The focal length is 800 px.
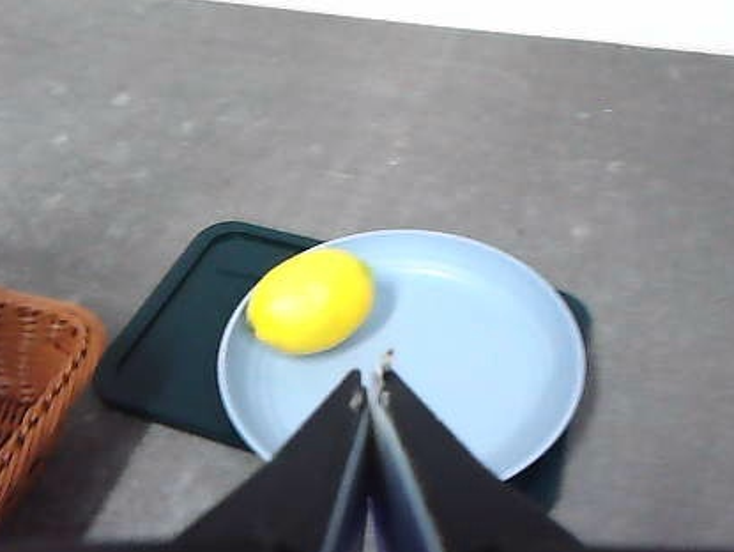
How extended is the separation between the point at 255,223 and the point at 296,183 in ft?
0.17

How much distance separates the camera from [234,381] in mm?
437

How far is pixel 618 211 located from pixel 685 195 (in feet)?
0.17

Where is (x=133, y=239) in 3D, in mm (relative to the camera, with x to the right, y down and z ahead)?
(-165, -26, 565)

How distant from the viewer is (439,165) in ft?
2.02

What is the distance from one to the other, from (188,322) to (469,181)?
0.24 metres

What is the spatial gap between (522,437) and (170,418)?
0.19 meters

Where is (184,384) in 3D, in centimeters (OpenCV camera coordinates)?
(-10.5, 6.2, 46.3)

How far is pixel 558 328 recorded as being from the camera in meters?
0.45

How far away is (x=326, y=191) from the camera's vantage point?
596 millimetres

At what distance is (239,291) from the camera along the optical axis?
51.8cm

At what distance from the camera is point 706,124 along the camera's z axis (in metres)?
0.64

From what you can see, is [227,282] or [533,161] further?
[533,161]

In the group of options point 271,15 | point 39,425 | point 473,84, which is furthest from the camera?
point 271,15

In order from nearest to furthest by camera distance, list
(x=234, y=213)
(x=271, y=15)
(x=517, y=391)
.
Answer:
1. (x=517, y=391)
2. (x=234, y=213)
3. (x=271, y=15)

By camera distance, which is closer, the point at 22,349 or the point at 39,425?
the point at 39,425

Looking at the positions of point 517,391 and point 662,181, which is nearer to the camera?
point 517,391

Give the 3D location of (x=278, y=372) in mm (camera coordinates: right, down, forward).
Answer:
(-51, 55, 459)

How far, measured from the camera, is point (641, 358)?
0.47m

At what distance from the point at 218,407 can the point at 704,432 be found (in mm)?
265

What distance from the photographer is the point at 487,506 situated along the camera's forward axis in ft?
0.29

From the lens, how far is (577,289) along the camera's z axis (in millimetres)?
514

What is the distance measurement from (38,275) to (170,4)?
0.41m
